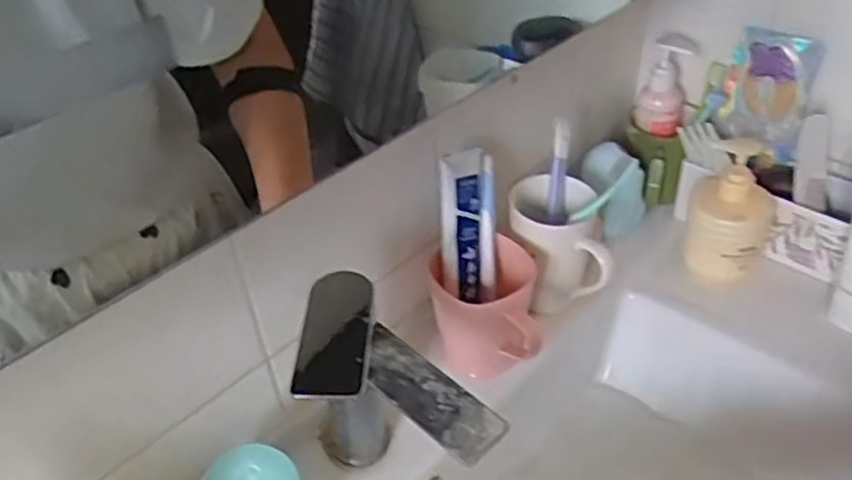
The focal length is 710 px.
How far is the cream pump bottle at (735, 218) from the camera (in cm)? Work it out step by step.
Endpoints: (742, 138), (720, 282)
Physical span ≈ 13.9 cm
Span in pixels = √((742 − 720)² + (282 − 138)²) = 146 px
Distance from the camera = focal length × physical span ÷ span in pixels = 710 × 13.9 ÷ 146 = 67.6 cm
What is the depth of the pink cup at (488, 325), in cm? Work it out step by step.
Endpoints: (498, 233), (497, 376)
Physical span ≈ 12.6 cm
Span in pixels = √((498 − 497)² + (376 − 233)²) = 143 px
Distance from the camera = focal length × physical span ÷ span in pixels = 710 × 12.6 ÷ 143 = 62.6 cm
